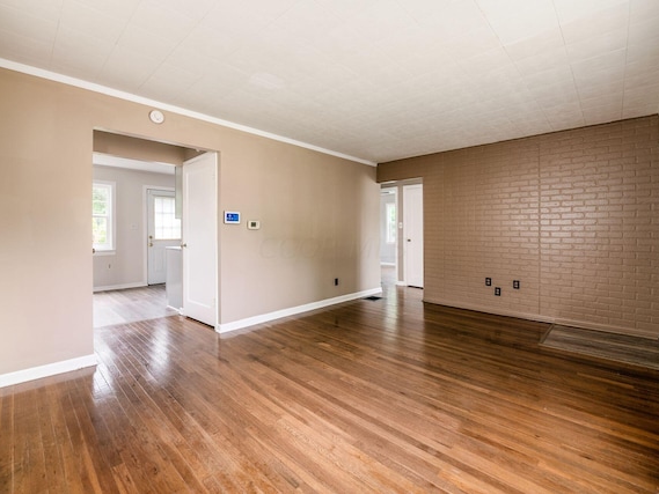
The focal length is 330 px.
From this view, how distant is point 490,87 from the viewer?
3.05 metres

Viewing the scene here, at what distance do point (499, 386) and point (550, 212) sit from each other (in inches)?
114

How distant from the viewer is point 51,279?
286 cm

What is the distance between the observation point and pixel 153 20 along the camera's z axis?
2132 mm

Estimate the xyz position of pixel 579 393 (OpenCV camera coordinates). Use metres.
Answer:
(1.89, 1.11, 2.48)

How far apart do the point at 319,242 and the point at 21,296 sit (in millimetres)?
3546

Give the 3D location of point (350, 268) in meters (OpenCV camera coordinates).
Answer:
(0.38, 0.40, 5.97)

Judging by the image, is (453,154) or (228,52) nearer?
(228,52)

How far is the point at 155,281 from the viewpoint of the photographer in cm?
768

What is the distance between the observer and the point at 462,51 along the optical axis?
96.6 inches

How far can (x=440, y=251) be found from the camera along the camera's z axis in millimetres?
5518

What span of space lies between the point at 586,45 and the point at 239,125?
11.4 ft

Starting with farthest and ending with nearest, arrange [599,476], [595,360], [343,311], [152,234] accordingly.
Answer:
[152,234] → [343,311] → [595,360] → [599,476]

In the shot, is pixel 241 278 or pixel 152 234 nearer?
pixel 241 278

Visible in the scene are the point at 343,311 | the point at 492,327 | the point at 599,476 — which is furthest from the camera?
the point at 343,311

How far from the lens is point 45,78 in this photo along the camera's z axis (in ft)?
9.14

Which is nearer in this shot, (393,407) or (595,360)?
(393,407)

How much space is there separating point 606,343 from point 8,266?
226 inches

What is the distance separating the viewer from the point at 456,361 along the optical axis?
3.12m

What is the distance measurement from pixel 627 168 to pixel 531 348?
246 cm

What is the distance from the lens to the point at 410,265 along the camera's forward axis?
291 inches

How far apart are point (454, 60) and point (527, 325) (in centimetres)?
344

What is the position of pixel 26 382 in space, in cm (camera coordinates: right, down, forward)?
(-247, 110, 271)
